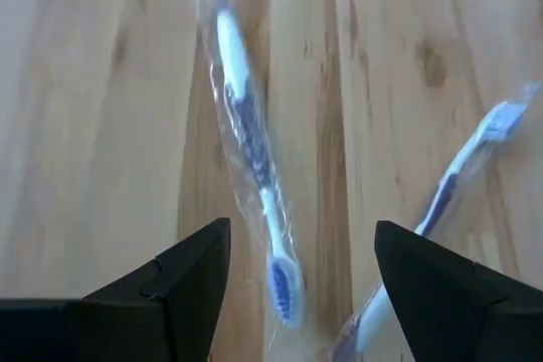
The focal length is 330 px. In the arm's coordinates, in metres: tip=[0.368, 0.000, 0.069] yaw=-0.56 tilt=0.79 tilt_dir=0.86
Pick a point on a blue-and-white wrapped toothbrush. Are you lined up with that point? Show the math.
Blue-and-white wrapped toothbrush: at (253, 161)
Where the gripper would land if it went straight down: (280, 270)
Gap right in the picture ~ -0.016 m
Gap up in the picture ~ 0.056 m
Picture right, in the arm's axes = (cos(yaw), sin(yaw)) = (cos(-0.56), sin(-0.56)) = (0.847, -0.531)
Picture up, in the arm's axes = (-sin(yaw), cos(yaw)) = (0.531, 0.847)
Move = gap right * picture right + gap up * picture up = -0.016 * (0.847, -0.531) + 0.056 * (0.531, 0.847) = (0.016, 0.056) m
New position = tip + move = (0.368, 0.000) + (0.016, 0.056) = (0.384, 0.056) m
Length of the move = sqrt(0.016**2 + 0.056**2) = 0.058 m
Lined up (within 0.02 m)? 0.058 >= 0.02, so no
